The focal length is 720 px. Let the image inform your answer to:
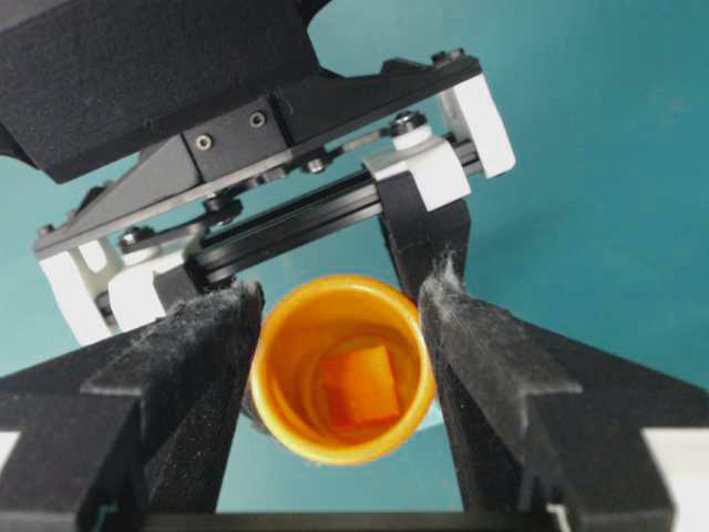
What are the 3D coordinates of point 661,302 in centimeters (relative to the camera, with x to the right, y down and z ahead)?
(15.1, 1.3, 34.8)

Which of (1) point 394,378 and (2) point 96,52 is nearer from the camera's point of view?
(2) point 96,52

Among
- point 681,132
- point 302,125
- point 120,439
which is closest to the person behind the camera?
point 120,439

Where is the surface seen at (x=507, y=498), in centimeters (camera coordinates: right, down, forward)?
(2.5, 3.5, 11.4)

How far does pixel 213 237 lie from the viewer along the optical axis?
24.6 centimetres

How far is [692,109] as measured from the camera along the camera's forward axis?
0.371 m

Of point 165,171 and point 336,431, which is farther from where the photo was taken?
point 336,431

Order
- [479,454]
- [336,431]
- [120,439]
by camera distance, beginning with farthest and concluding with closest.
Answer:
[336,431] → [479,454] → [120,439]

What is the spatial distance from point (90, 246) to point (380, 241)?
179 mm

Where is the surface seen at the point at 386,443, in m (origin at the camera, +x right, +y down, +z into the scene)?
(0.011, 0.051, 0.217)

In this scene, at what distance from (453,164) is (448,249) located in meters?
0.028

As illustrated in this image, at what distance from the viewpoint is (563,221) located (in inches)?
14.51

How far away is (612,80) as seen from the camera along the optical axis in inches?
15.16

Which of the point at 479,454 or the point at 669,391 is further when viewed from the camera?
the point at 479,454

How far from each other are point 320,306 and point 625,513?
0.173 metres

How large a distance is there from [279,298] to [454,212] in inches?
6.88

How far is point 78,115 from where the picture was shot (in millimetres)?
132

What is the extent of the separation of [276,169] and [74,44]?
107 mm

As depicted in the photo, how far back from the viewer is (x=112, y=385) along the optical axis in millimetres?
93

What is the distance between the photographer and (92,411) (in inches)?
3.35

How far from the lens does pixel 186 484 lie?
0.387ft

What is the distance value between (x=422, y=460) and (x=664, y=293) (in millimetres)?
142

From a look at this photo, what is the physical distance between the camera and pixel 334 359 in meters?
0.272
